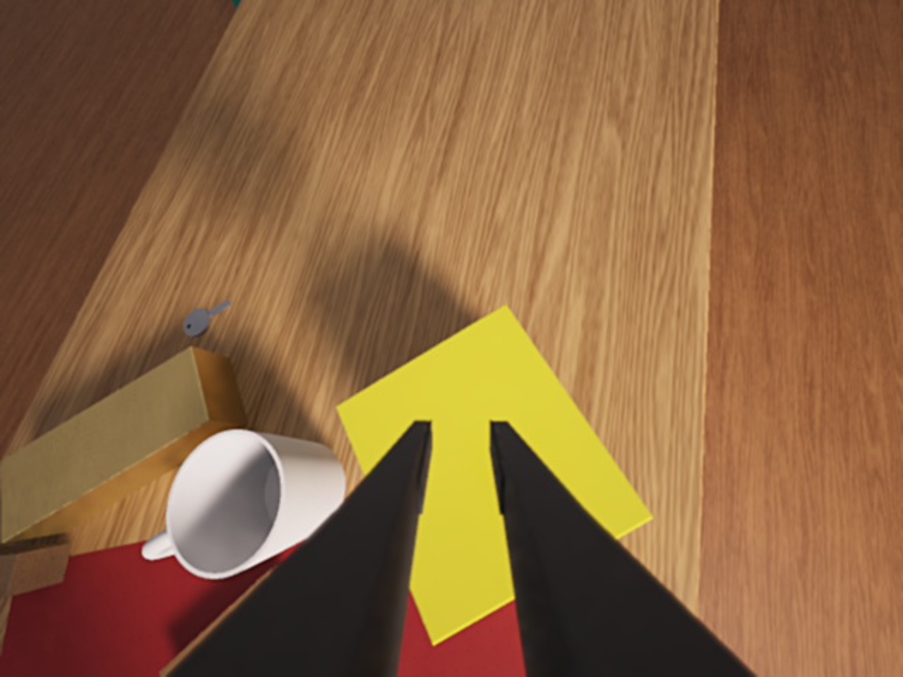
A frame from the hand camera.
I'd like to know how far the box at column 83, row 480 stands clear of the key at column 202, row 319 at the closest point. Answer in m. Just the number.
0.037
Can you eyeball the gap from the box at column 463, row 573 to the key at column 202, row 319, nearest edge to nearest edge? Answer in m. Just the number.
0.196
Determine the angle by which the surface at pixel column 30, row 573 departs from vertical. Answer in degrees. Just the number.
0
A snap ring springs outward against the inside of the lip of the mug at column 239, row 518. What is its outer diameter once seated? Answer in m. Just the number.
0.067
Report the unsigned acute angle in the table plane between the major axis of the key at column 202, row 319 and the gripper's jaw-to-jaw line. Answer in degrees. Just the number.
38
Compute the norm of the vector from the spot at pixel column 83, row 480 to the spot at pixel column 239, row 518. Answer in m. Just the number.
0.125
